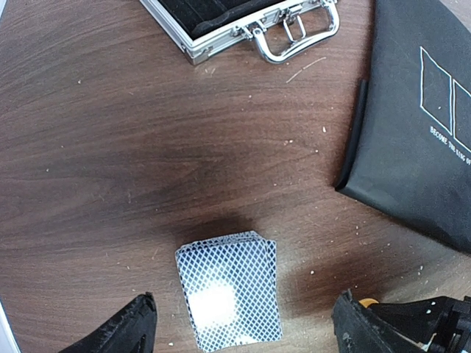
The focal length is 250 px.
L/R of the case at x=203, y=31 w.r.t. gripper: left
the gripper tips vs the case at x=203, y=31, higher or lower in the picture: lower
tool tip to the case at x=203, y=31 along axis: 0.135 meters
